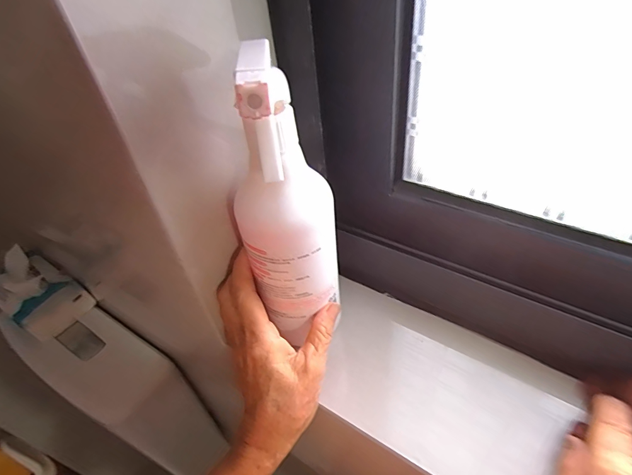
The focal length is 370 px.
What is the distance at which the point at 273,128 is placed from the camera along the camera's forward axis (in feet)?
0.628

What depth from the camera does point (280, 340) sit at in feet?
0.886

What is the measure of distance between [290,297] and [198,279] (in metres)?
0.072

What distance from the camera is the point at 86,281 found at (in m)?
0.587

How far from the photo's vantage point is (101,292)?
613 mm

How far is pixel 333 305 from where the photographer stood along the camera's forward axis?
0.983 ft

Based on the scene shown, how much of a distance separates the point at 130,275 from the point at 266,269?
477mm

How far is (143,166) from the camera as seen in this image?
0.221 meters

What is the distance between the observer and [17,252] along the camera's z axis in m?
0.626

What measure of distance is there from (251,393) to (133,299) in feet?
1.600

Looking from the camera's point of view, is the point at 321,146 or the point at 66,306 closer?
the point at 321,146

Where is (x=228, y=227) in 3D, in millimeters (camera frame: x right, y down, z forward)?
(-68, -7, 296)

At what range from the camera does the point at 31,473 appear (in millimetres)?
963

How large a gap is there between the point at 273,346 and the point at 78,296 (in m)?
0.466

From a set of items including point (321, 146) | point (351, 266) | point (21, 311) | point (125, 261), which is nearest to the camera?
point (321, 146)

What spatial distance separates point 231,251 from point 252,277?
0.126 ft

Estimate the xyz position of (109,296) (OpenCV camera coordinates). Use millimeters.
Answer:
(-342, 99, 626)

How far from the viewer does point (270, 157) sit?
0.627 ft

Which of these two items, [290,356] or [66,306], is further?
[66,306]

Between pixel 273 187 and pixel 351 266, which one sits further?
pixel 351 266

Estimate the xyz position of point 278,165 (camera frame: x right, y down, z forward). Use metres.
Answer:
(-0.019, -0.036, 0.194)

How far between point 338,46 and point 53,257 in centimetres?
53.2

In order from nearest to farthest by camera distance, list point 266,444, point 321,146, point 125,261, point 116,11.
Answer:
point 116,11
point 266,444
point 321,146
point 125,261
